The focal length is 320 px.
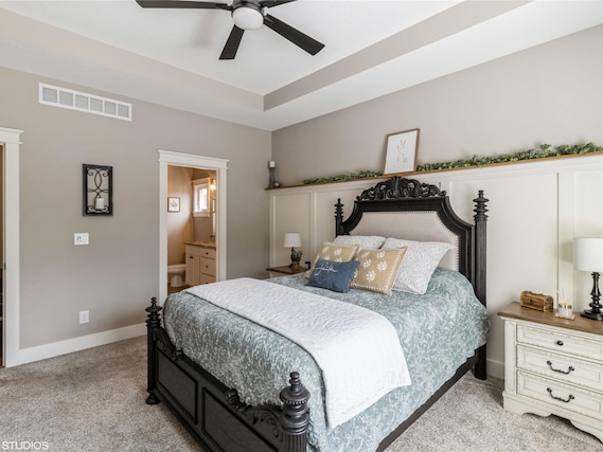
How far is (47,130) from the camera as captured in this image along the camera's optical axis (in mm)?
3239

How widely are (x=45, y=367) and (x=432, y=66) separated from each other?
15.1 feet

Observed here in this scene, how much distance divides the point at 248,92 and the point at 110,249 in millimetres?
2507

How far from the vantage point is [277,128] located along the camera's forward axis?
5060 millimetres

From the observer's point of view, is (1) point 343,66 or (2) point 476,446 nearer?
(2) point 476,446

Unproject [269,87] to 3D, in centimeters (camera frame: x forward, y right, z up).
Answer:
(400, -39, 172)

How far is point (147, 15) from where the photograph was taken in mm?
2596

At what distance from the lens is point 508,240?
2.82 m

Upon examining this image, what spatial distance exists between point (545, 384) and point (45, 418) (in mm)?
3478

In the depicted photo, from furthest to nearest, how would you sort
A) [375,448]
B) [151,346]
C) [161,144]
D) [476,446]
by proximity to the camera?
1. [161,144]
2. [151,346]
3. [476,446]
4. [375,448]

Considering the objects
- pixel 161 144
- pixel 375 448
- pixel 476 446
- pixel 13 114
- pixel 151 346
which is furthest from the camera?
pixel 161 144

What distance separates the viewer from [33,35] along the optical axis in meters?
2.68

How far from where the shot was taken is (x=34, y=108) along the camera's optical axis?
318 cm

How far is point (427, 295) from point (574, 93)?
1.98 metres

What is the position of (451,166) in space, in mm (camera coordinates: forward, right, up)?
(3100, 1454, 574)

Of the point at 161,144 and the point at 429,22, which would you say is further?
the point at 161,144

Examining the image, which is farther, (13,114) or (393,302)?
(13,114)

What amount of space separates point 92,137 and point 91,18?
1.25m

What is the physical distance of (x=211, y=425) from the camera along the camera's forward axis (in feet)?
5.98

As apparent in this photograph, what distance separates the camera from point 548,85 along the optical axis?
8.68 ft

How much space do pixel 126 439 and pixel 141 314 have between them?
205 cm

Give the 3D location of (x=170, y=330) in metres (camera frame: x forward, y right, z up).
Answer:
(2.35, -0.96, -0.76)

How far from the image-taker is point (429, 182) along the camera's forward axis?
10.7 ft
